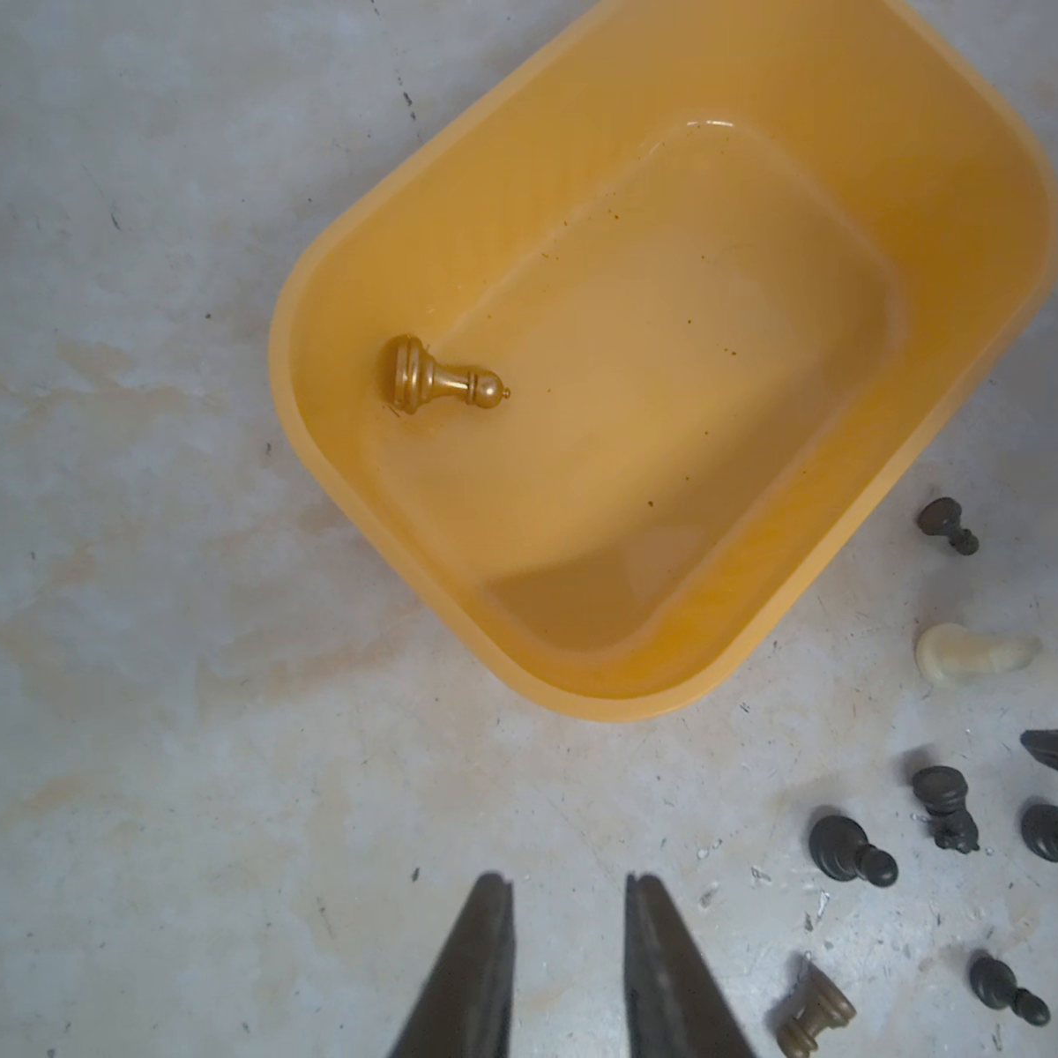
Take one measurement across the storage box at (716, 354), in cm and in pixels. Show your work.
Actual size ≈ 16.4 cm
Edges: (475, 104), (870, 513)
Size in the image = √((870 − 475)² + (513 − 104)²) = 569 px
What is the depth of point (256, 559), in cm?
21.5
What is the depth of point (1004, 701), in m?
0.233
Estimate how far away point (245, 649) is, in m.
0.209
